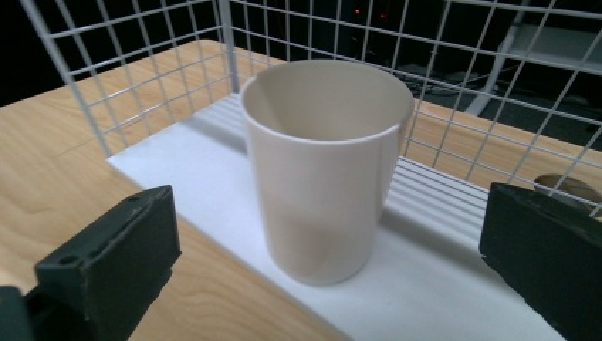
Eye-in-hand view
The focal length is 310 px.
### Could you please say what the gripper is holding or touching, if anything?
The gripper does not appear to be holding anything, as its jaws are open.

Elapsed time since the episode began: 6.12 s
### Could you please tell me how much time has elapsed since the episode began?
The elapsed time is 6.12 s.

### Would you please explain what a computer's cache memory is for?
Cache memory keeps frequently used data close to the processor so it can be accessed more quickly.

### In the actual world, the white cup at (x=323, y=166) is how far from point (x=418, y=199)? Reply in plain English.
Around 13.9 centimetres, point to point.

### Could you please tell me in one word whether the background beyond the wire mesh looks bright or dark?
Dark

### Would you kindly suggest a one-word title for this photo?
Cup

